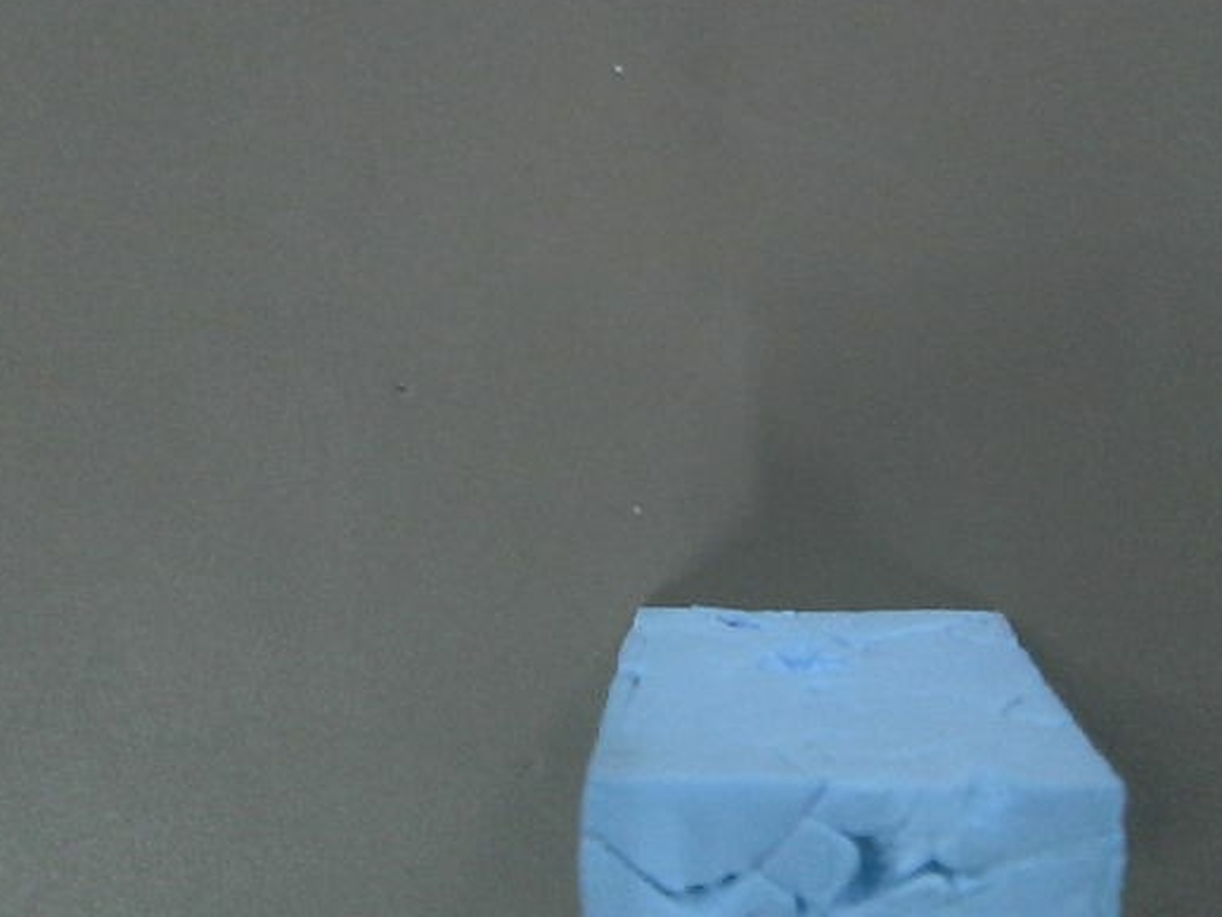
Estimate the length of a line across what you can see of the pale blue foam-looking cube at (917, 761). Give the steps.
True span ≈ 5.5 cm
Opposite edges: (590, 761), (1104, 761)
Apparent span = 1104 - 590 = 514 px
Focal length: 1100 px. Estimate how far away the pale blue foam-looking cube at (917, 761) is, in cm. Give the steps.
Distance = focal length * true span / apparent span = 1100 * 5.5 / 514 = 11.8 cm
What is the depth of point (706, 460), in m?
0.176
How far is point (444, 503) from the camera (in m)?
0.177
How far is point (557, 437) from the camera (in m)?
0.176
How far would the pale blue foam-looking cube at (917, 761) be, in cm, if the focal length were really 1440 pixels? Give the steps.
Distance = focal length * true span / apparent span = 1440 * 5.5 / 514 = 15.4 cm
